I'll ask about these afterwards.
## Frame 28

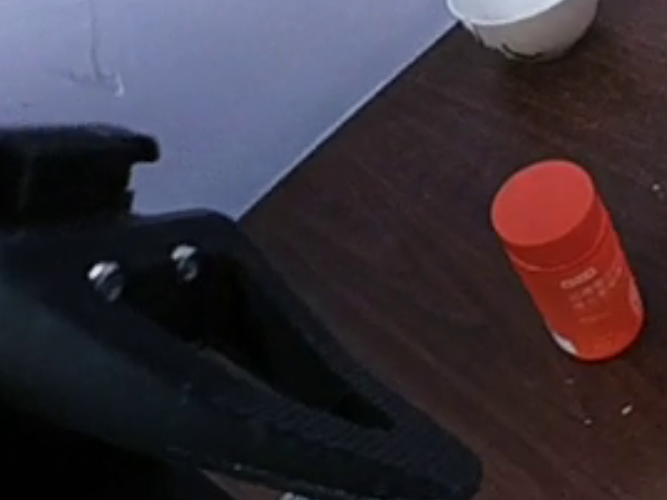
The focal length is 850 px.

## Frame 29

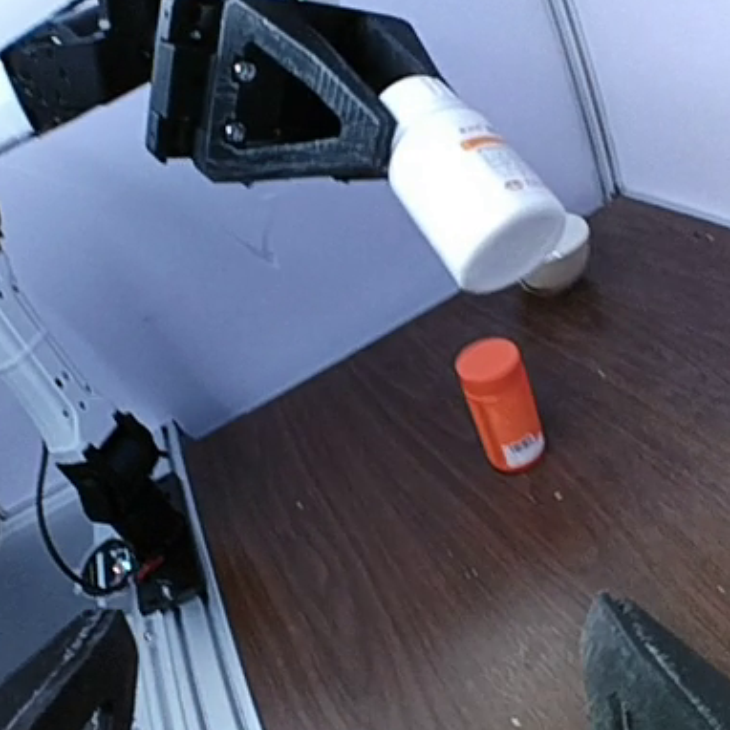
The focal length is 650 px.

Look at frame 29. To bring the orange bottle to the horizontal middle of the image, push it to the left.
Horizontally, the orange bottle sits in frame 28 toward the right.
